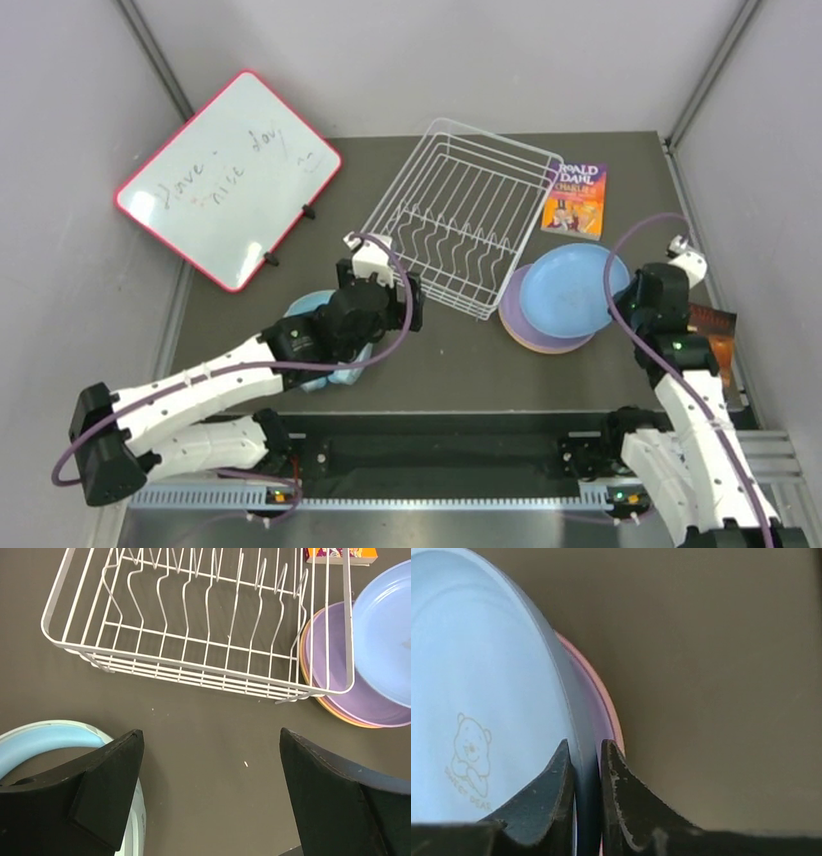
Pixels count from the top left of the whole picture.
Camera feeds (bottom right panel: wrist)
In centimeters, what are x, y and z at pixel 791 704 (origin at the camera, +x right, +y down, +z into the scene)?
(10.5, 0.1, 24.1)

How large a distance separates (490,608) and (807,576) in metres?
0.187

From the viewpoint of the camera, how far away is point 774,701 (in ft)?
0.800

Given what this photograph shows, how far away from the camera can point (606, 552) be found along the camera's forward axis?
0.885 feet

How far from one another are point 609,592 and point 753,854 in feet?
0.825

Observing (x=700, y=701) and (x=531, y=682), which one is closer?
(x=531, y=682)

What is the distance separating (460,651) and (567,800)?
13.3 cm

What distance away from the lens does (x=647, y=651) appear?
26.3cm

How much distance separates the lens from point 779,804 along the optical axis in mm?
243

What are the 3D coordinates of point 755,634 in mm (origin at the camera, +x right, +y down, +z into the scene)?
(86, -42, 247)

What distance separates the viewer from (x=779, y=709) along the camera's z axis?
0.797 feet

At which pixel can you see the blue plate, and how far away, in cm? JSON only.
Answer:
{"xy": [451, 702], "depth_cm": 20.3}

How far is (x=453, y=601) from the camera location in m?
0.186

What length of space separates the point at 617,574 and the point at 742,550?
8.2cm

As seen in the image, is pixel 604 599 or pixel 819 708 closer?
pixel 819 708

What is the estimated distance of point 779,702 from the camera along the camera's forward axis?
0.797ft

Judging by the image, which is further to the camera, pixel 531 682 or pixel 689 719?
pixel 689 719

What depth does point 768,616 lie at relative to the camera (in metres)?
0.245
